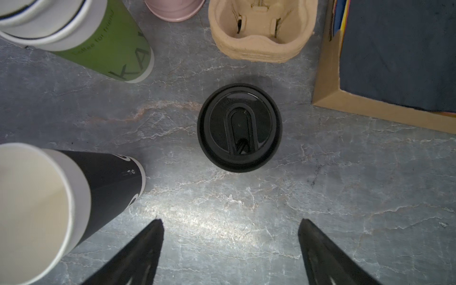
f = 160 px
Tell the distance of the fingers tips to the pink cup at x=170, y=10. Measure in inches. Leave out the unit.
9.6
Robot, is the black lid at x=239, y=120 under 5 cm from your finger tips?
No.
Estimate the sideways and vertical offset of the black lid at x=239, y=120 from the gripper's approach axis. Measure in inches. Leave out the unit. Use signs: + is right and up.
[0.4, 1.3]
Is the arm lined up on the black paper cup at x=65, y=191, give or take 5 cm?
No.
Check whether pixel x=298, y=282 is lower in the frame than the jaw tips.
Yes.
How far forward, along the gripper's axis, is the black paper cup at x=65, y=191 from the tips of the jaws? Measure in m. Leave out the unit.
0.015
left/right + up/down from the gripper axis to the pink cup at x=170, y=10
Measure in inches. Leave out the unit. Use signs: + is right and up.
[-3.1, 5.3]
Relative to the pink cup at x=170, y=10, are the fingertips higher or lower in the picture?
Lower.
